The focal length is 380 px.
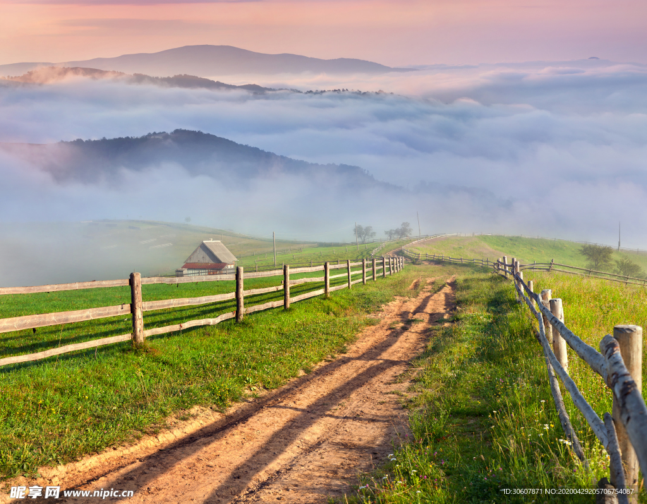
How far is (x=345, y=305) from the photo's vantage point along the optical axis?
16.7 metres

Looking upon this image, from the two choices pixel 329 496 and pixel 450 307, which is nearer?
pixel 329 496

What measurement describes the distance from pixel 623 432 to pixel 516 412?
242 cm

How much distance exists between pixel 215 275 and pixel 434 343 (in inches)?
309

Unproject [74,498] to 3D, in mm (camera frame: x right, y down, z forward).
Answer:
(-2783, 2761, 4281)

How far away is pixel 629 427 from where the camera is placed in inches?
80.4

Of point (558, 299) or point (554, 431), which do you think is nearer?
point (554, 431)

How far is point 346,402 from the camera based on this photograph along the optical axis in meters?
7.26

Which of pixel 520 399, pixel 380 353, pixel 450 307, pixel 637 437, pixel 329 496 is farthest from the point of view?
pixel 450 307

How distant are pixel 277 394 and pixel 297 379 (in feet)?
3.08

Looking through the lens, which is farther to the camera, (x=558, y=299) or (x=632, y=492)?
(x=558, y=299)

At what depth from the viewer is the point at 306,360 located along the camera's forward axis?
31.4 ft

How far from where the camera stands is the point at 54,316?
7.66 metres

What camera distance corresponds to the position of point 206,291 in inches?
880

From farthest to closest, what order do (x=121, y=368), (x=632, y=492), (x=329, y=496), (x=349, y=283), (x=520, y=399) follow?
1. (x=349, y=283)
2. (x=121, y=368)
3. (x=520, y=399)
4. (x=329, y=496)
5. (x=632, y=492)

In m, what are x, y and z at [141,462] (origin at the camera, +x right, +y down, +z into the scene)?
(-2.40, 2.79, 5.06)

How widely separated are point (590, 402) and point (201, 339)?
832cm

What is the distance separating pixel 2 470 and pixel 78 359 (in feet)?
11.9

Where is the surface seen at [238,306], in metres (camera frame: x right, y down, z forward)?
(-2.58, 1.64, 11.62)

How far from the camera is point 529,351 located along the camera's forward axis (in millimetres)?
7941

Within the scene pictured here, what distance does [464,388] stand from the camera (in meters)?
6.91

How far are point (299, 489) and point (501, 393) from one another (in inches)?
134

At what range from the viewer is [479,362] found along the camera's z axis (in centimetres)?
834
